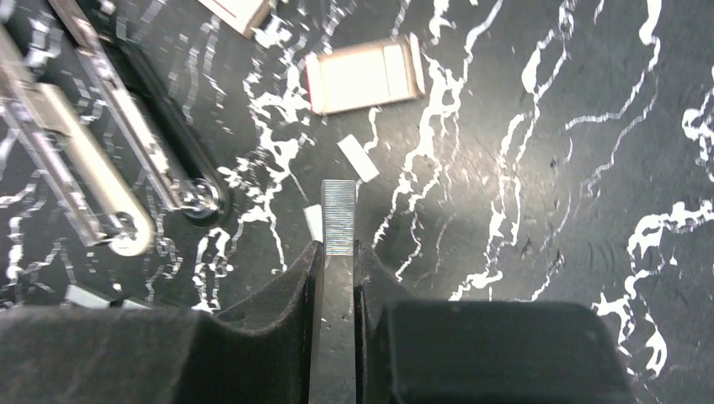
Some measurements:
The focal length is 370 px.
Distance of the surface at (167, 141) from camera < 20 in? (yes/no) yes
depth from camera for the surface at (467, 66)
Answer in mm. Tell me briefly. Relative to the camera, the surface at (467, 66) sits at a depth of 241 mm.
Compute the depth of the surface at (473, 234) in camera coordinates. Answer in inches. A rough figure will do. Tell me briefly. The surface at (473, 234) sits 10 in from the camera.
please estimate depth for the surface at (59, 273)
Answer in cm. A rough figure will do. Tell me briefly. From where the picture was taken, the surface at (59, 273) is about 30 cm away.
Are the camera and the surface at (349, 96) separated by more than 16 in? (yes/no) no
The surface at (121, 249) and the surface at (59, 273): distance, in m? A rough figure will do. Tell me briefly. From the surface at (121, 249) to the surface at (59, 273) it is 0.07 m.
